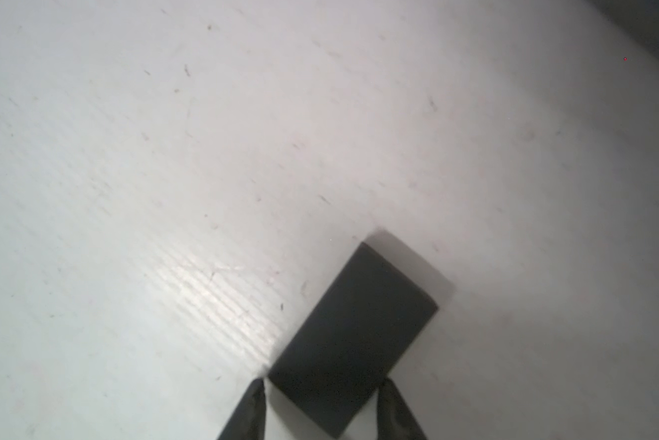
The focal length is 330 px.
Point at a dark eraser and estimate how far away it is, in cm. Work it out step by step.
Pixel: (372, 311)
Endpoints: (299, 407), (401, 273)
Apparent size = sqrt((401 - 299)**2 + (407 - 273)**2) = 168 px
Real size ~ 4.4 cm
Distance from the camera = focal length * real size / apparent size = 330 * 4.4 / 168 = 8.6 cm
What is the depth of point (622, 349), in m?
0.08
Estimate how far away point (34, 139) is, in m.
0.10
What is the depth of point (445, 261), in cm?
8.4
